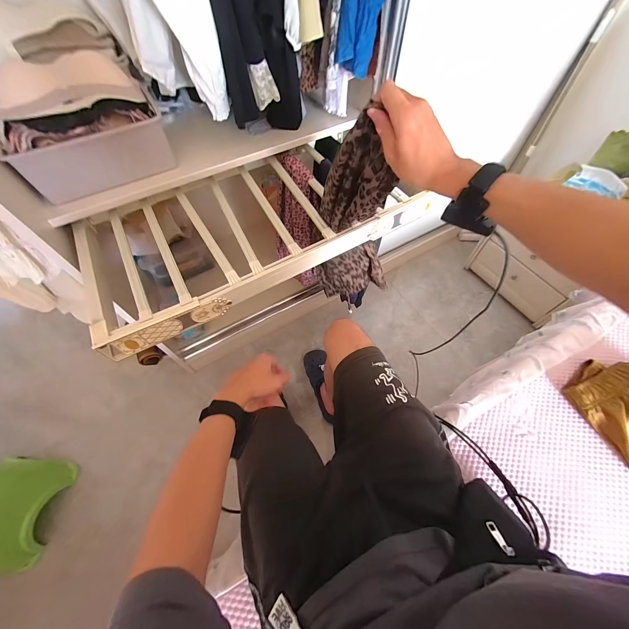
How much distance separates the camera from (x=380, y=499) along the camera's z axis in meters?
0.443

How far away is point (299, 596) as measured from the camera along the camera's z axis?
0.380 m

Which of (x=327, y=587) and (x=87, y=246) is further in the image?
(x=87, y=246)

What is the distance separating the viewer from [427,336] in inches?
49.70

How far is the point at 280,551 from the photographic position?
415mm

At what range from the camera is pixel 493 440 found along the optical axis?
57.8cm

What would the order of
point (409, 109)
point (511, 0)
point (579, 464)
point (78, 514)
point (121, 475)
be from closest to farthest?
point (409, 109), point (579, 464), point (511, 0), point (78, 514), point (121, 475)

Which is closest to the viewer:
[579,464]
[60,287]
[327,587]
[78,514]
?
[327,587]

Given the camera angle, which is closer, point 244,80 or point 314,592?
point 314,592

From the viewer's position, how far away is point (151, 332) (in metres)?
0.510

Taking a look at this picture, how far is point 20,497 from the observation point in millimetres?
830

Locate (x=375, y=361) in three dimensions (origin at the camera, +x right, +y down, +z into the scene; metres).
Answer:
(0.131, 0.099, 0.579)

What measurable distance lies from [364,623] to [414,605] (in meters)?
0.070

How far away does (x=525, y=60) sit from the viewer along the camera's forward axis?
959mm

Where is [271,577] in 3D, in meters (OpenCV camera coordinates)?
(-0.066, 0.401, 0.415)

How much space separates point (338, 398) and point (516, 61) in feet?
4.345

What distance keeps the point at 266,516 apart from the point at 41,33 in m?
1.046

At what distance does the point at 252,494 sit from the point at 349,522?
169 millimetres

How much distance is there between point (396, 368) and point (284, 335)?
508 millimetres

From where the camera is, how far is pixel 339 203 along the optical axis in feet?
1.717

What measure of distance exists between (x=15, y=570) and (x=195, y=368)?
76.4 cm

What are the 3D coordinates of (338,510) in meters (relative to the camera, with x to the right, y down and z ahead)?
(0.038, 0.313, 0.436)

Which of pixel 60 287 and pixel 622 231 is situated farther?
pixel 60 287
